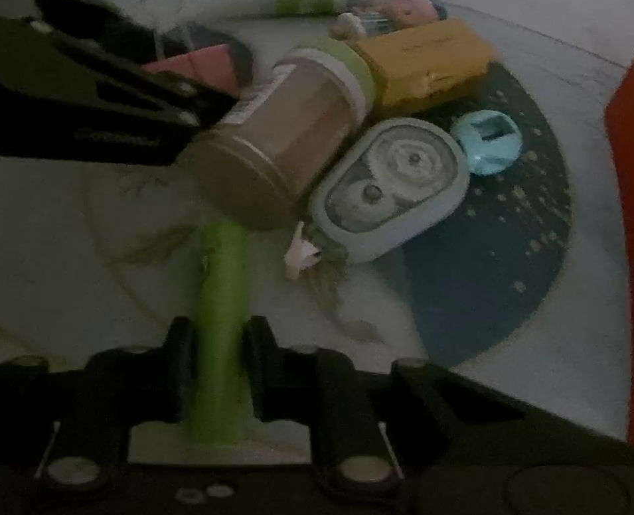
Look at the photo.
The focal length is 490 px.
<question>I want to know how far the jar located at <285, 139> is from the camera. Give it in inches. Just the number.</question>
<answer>6.8</answer>
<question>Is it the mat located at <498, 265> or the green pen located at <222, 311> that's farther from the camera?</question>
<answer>mat</answer>
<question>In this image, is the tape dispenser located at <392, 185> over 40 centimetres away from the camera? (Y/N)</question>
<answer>N</answer>
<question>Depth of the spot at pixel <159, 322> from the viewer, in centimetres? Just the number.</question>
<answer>17.4</answer>
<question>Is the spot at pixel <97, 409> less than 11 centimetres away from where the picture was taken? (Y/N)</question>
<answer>Y</answer>
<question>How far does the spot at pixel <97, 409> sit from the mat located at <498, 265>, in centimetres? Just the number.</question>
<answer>17.4</answer>
